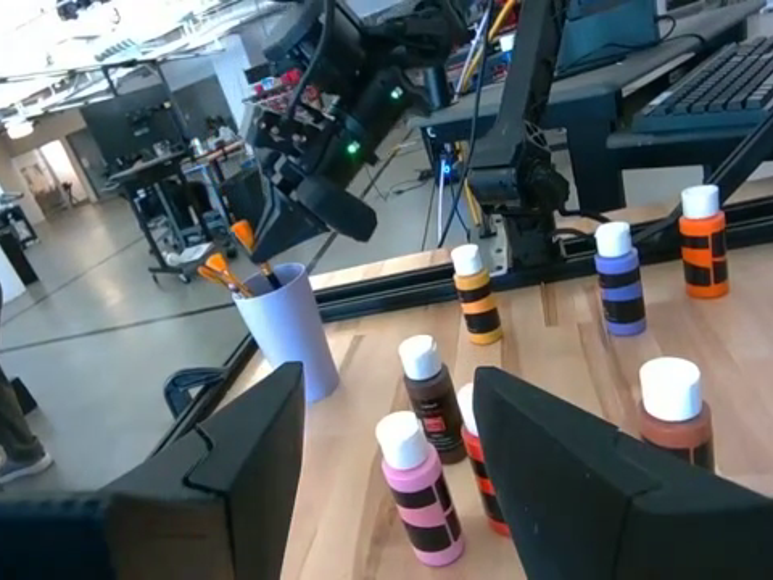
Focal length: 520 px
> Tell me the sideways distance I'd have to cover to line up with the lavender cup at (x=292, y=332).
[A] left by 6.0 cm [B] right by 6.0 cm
A
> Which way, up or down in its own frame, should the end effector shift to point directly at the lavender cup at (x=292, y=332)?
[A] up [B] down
B
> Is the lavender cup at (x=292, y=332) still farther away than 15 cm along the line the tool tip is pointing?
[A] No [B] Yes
B
